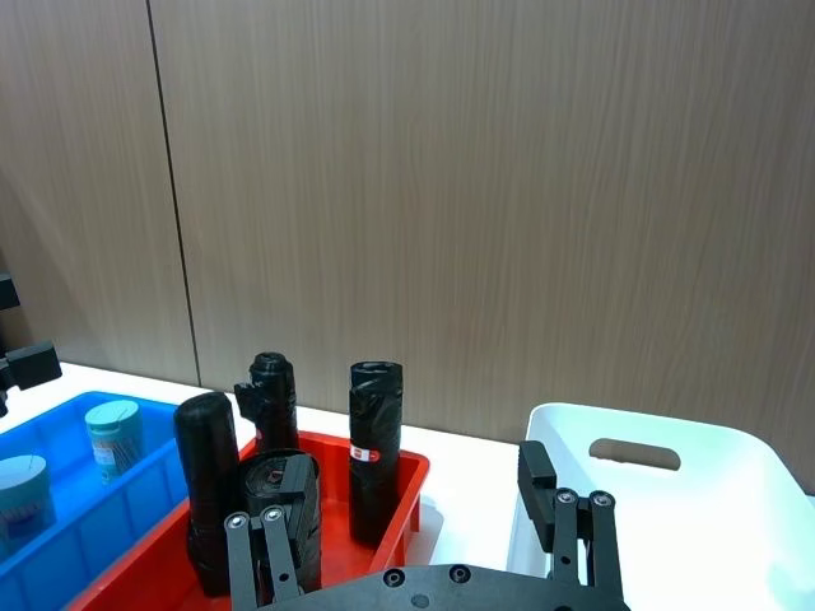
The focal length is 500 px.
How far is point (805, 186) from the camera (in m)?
0.45
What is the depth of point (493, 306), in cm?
57.3
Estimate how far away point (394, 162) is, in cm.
56.0
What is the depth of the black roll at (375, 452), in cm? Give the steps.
Real size ≈ 16.3 cm
Opposite edges: (375, 362), (375, 544)
Size in the image = 544 - 362 = 182 px
Distance = focal length * real size / size in the image = 500 * 16.3 / 182 = 44.8 cm
